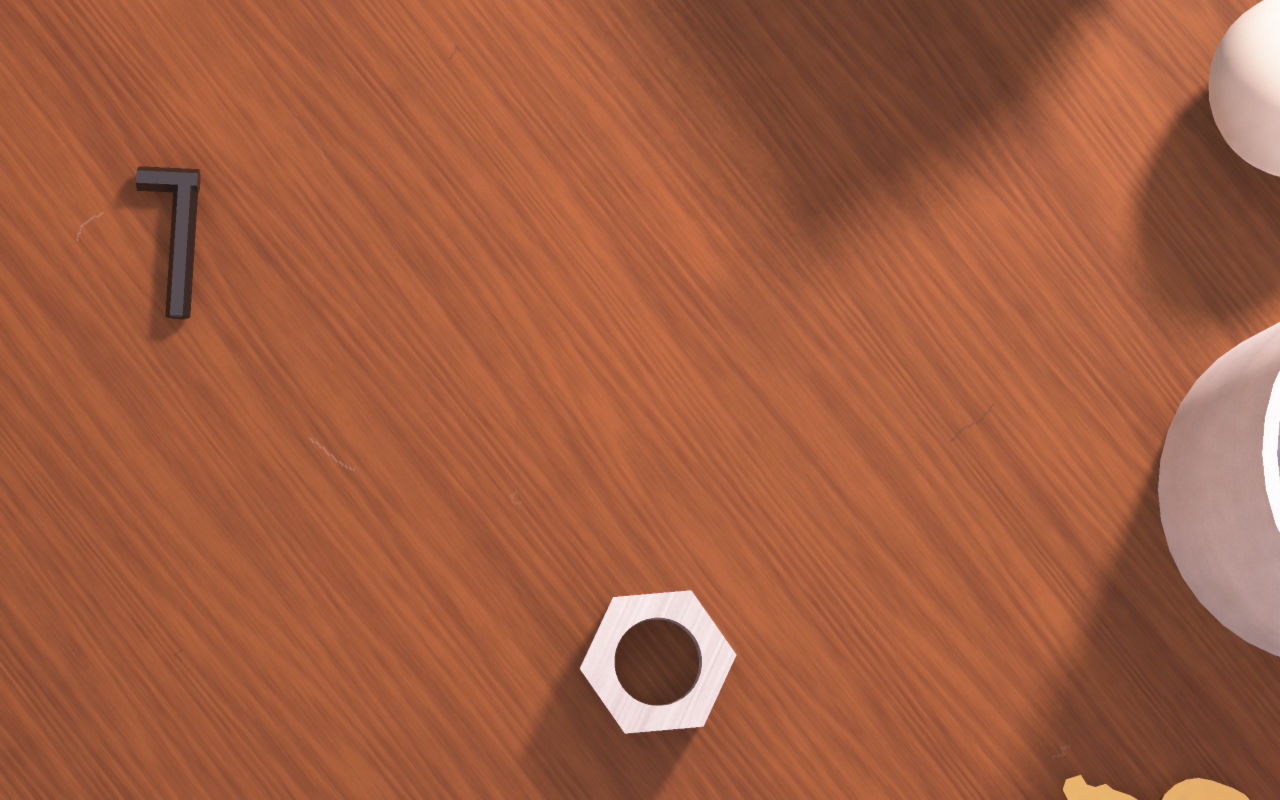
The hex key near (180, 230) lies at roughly 26.2 inches from the camera.
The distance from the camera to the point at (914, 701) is 26.1 inches.
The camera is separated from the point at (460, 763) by 25.9 inches.
